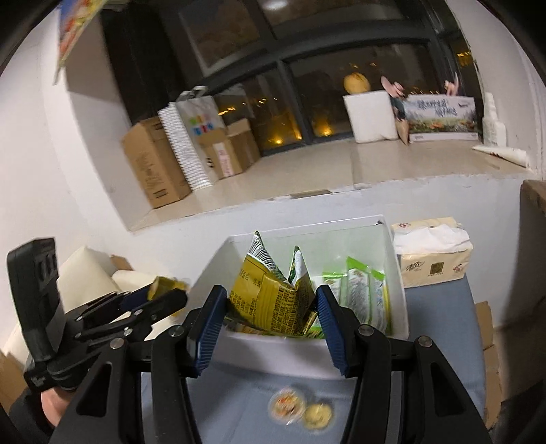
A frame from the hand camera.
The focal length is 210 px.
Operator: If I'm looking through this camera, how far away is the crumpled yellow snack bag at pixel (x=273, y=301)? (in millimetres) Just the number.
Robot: 102
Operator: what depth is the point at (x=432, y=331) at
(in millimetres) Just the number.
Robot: 209
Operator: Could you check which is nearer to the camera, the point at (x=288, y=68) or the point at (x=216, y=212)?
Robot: point at (x=216, y=212)
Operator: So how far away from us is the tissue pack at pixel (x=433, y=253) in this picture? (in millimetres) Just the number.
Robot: 235
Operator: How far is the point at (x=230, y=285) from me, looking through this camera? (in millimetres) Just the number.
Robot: 389
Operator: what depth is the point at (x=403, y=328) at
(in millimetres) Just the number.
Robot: 143
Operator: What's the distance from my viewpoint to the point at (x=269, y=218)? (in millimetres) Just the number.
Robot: 498
